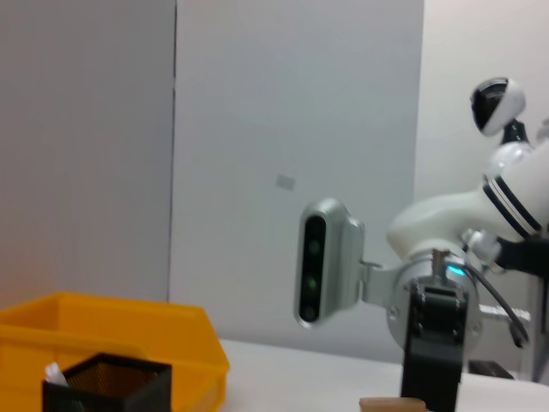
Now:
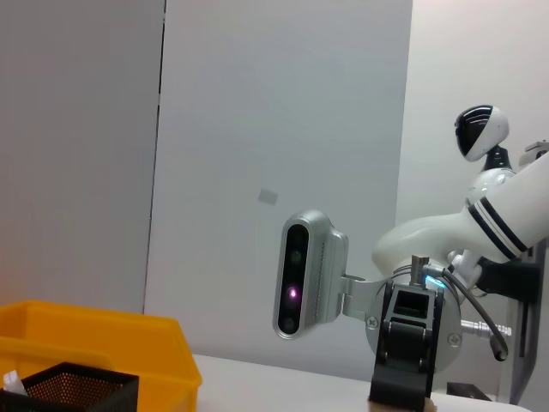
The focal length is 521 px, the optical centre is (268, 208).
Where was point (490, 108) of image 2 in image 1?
[506, 81]
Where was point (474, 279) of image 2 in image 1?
[493, 256]
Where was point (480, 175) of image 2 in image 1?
[497, 150]
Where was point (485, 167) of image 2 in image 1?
[503, 142]
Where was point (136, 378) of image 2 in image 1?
[169, 366]
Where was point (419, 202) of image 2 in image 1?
[435, 180]
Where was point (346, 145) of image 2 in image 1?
[362, 129]
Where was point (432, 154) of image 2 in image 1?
[448, 131]
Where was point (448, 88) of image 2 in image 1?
[462, 63]
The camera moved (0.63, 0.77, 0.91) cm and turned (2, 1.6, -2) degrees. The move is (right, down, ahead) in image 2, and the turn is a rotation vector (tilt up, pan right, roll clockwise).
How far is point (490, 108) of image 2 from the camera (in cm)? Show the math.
In image 1: (506, 81)
Lens distortion: small
Without the rotation = (506, 81) rotated by (-2, -1.6, 2) degrees = (491, 109)
Parallax in x = 491 - 490 = 1 px, too small to triangulate
Depth ≈ 194.7 cm
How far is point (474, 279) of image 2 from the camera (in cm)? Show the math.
In image 1: (493, 256)
Lens distortion: small
Without the rotation = (493, 256) rotated by (-2, -1.6, 2) degrees = (475, 281)
Parallax in y = 281 - 279 = 2 px, too small to triangulate
Depth ≈ 183.4 cm
